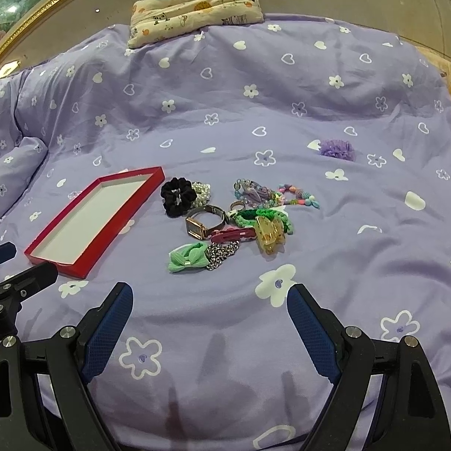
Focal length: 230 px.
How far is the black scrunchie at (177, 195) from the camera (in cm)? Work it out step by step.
Physical span ≈ 5.8 cm
Edges: (162, 202), (195, 190)
Span in the image = √((195 - 162)² + (202 - 190)²) = 35 px
Distance = focal length × physical span / span in the image = 230 × 5.8 / 35 = 38.1 cm
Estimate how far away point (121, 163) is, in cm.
59.3
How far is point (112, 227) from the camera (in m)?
0.344
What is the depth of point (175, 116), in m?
0.615
